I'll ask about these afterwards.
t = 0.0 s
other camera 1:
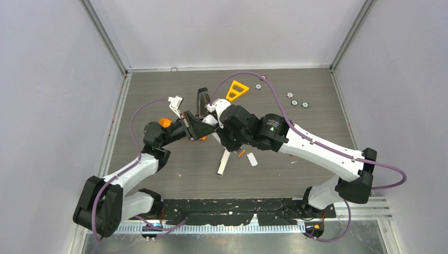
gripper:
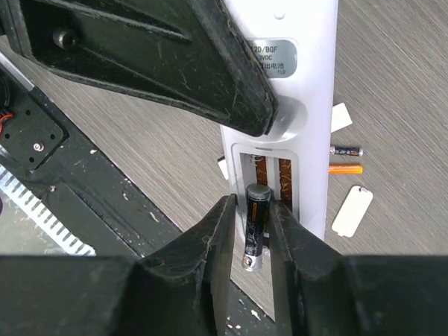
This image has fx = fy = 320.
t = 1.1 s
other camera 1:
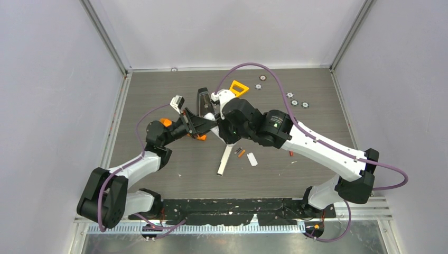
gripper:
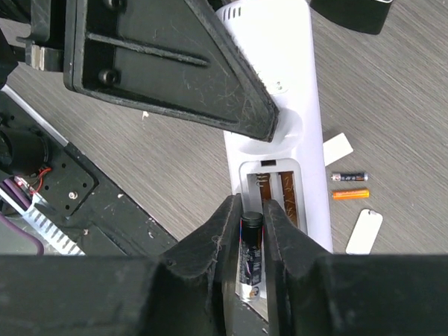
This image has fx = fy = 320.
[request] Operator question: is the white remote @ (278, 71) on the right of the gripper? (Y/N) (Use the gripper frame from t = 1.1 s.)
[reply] Y
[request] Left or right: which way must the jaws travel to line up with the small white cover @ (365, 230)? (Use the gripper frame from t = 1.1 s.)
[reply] right
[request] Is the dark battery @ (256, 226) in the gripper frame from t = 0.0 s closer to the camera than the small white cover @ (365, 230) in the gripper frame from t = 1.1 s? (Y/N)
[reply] Y
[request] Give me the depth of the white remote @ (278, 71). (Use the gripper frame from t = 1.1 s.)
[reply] approximately 13.1cm
